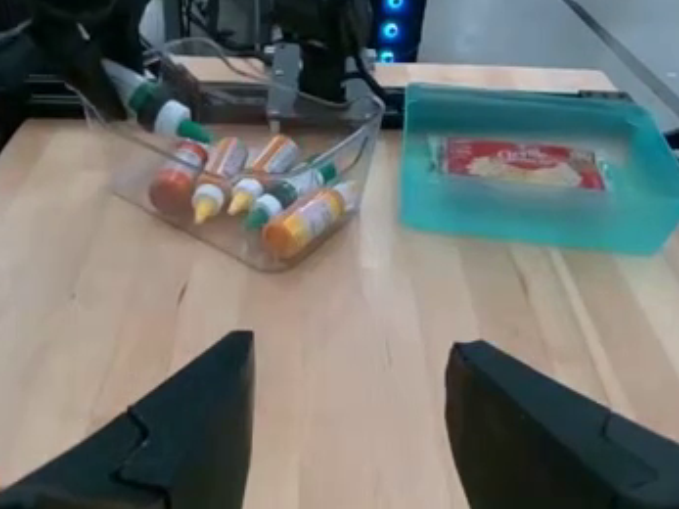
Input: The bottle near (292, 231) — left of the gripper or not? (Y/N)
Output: Y
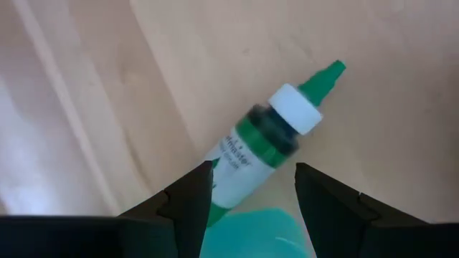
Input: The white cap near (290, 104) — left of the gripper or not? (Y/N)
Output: N
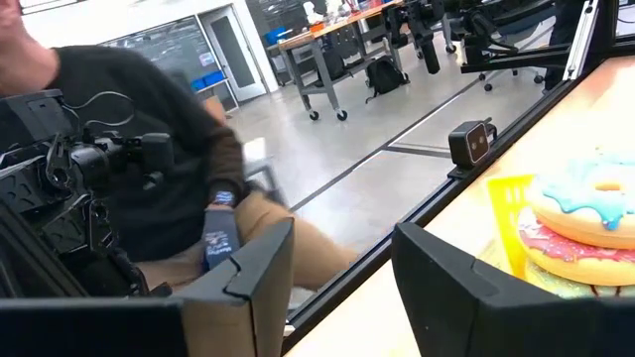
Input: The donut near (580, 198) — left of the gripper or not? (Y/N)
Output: N
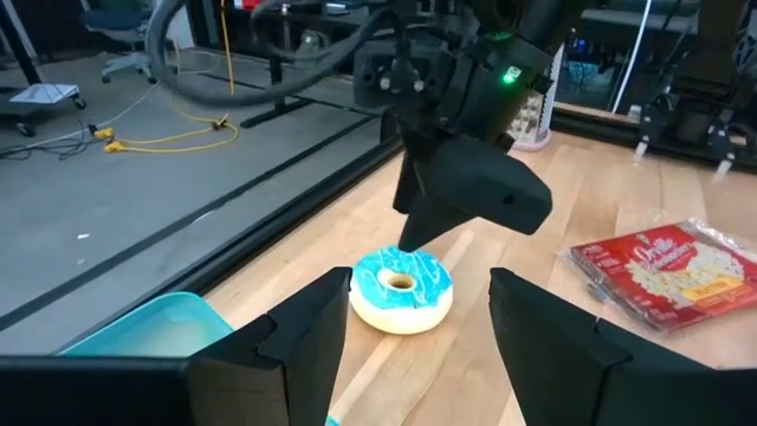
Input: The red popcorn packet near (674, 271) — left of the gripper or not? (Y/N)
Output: N
